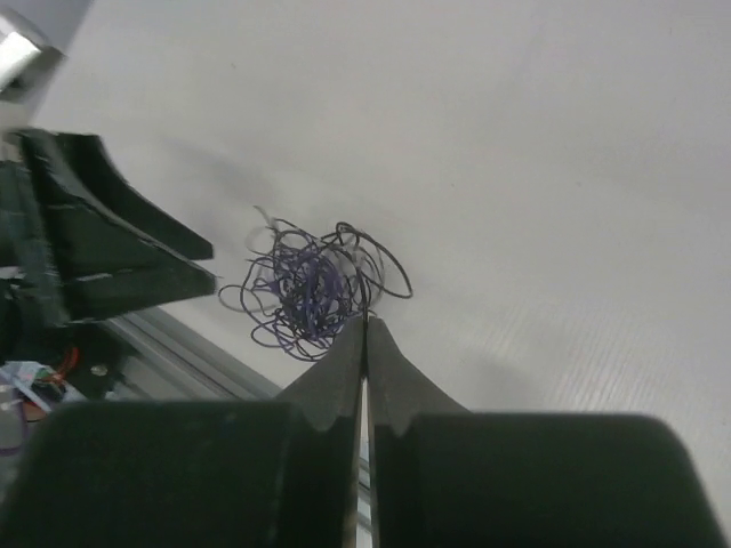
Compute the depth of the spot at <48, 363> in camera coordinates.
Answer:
46.7 cm
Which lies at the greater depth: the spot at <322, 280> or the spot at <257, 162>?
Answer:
the spot at <257, 162>
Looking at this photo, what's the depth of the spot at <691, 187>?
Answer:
34.2 cm
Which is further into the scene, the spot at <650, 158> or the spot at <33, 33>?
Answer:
the spot at <650, 158>
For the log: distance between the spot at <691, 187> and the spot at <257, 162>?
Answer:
38.7 cm
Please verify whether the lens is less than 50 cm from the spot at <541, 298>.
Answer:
yep
